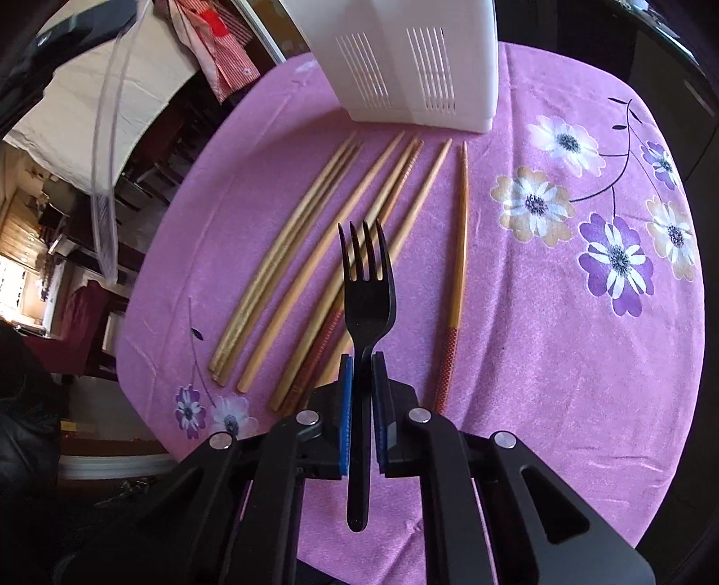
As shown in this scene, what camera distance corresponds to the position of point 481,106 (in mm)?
153

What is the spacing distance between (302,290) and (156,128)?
70.95 inches

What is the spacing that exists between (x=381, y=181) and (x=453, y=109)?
84mm

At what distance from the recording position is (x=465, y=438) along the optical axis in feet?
0.234

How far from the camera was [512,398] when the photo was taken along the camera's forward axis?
0.128 m

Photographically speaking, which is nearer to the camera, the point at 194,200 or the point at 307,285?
the point at 307,285

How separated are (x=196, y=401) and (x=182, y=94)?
2.120 m

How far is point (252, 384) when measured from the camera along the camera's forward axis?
0.184 m

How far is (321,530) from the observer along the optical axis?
13.6 cm

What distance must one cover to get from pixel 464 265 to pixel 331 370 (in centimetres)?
10.2

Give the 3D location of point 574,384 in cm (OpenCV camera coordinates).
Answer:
(12.5, 5.0, 11.7)

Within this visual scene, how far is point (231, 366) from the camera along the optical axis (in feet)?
0.633

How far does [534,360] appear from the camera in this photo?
0.130 metres

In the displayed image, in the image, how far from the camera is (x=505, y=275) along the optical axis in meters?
0.149

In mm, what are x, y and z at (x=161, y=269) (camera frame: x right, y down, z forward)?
(-232, -32, 268)

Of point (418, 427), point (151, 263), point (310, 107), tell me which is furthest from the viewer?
point (151, 263)

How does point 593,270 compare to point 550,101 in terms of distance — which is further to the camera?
point 550,101

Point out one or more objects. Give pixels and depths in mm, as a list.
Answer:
- black fork (366, 293): 130 mm
